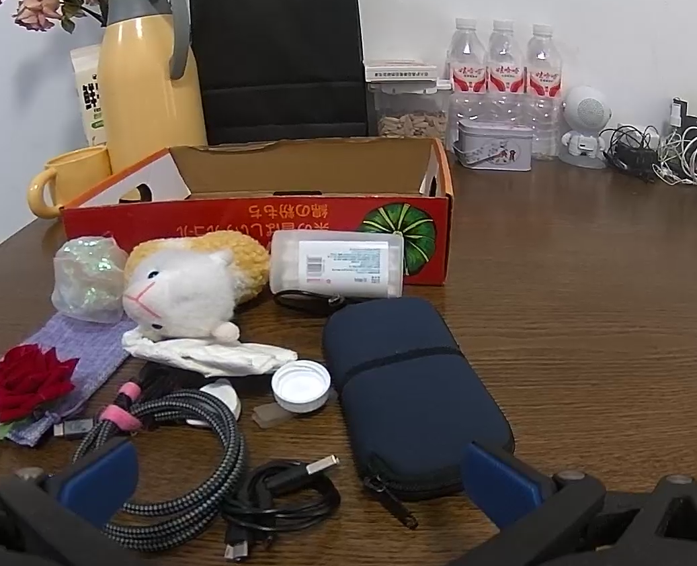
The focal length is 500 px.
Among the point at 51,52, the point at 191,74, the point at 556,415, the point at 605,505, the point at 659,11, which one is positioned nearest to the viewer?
the point at 605,505

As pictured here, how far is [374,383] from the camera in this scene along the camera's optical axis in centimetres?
23.7

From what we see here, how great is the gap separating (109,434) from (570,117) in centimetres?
78.5

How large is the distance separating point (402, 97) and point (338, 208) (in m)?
0.392

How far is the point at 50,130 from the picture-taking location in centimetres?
84.7

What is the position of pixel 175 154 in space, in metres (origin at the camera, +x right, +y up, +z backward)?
(-0.210, 0.162, -0.575)

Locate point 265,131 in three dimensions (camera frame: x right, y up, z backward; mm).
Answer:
(-121, 230, -723)

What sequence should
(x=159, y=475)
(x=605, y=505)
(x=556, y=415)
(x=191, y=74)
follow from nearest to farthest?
(x=605, y=505), (x=159, y=475), (x=556, y=415), (x=191, y=74)

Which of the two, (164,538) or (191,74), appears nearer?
(164,538)

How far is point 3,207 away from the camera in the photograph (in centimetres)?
92.8

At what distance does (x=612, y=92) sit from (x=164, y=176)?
2.421ft

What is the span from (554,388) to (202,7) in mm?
694

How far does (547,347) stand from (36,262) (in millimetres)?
498

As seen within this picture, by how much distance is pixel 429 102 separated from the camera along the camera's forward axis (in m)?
0.674

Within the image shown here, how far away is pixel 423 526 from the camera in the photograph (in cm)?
18.9

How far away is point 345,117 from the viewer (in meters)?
0.703

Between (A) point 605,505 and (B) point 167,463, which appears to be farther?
(B) point 167,463

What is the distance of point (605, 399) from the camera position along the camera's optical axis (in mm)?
255

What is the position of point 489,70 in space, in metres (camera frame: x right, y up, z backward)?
(0.227, 0.337, -0.718)

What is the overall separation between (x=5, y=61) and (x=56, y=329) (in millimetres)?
825

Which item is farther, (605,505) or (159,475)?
(159,475)

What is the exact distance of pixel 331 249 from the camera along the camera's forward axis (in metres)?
0.311

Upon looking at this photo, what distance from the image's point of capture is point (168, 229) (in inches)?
14.60
